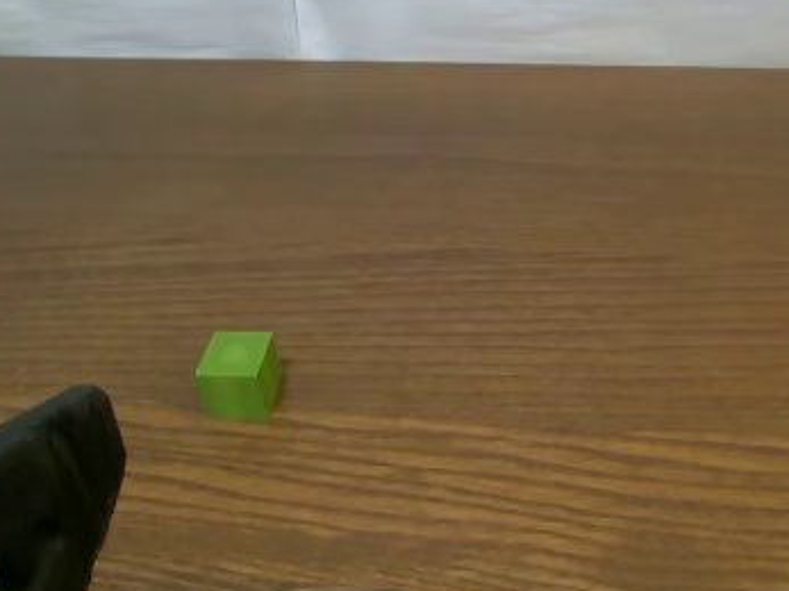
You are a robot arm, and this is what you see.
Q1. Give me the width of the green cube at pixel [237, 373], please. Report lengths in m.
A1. Around 0.035 m across.

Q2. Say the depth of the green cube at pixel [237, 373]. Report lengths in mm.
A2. It's 306 mm away.

